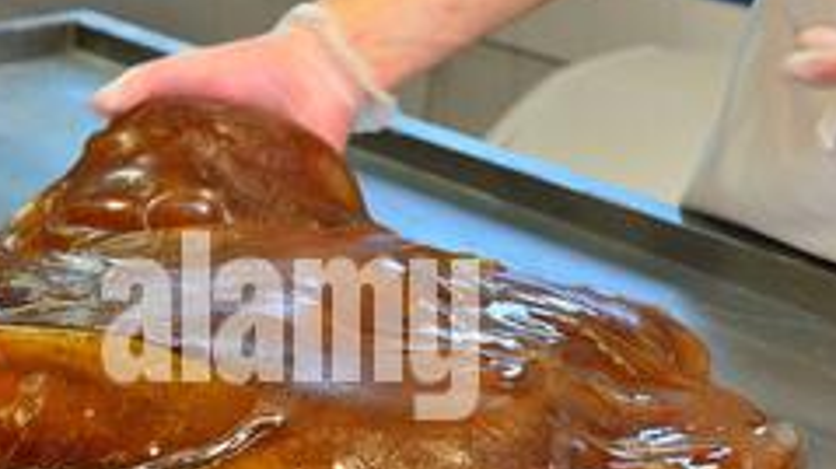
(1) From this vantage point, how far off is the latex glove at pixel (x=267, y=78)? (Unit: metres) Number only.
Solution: 1.80
